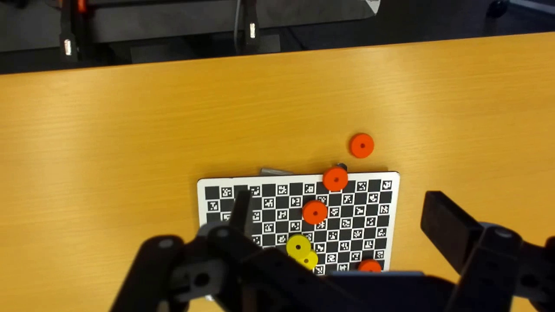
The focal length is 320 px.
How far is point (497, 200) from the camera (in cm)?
53.3
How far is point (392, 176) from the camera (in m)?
0.475
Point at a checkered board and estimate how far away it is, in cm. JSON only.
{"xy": [351, 238], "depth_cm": 49.6}
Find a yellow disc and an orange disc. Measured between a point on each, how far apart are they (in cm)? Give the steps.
Yellow disc: pixel (297, 247), depth ≈ 48.2 cm
Orange disc: pixel (361, 145), depth ≈ 48.0 cm
Offset in the image plane ≈ 18.2 cm
Depth offset = 48.2 − 48.0 = 0.2 cm
Total distance = √(offset in the image plane² + depth offset²) = √(18.2² + 0.2²) = 18.2 cm
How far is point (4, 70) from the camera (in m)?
0.441
